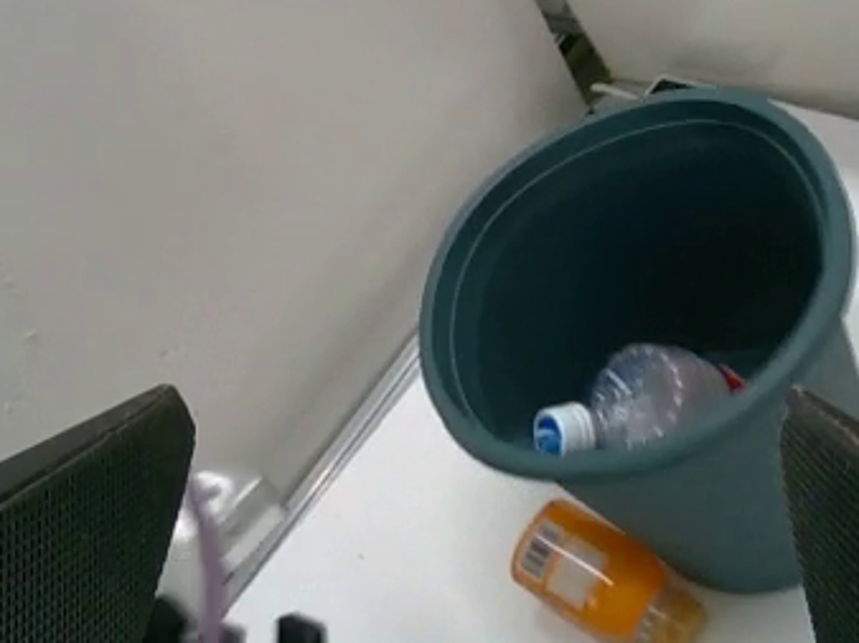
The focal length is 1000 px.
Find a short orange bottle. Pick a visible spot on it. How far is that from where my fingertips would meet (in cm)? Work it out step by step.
Where the fingertips would meet: pixel (481, 413), depth ~ 14.9 cm
Short orange bottle: pixel (601, 575), depth ~ 60.8 cm
Ahead = object depth - fingertip depth = 60.8 - 14.9 = 45.9 cm
Right of the fingertips ~ 5.3 cm
Down from the fingertips ~ 15.0 cm
Distance = sqrt(ahead**2 + right**2 + down**2) = sqrt(45.9**2 + 5.3**2 + 15.0**2) = 48.6 cm
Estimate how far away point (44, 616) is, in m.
0.107
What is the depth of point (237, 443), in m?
0.869
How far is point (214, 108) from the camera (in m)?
0.748
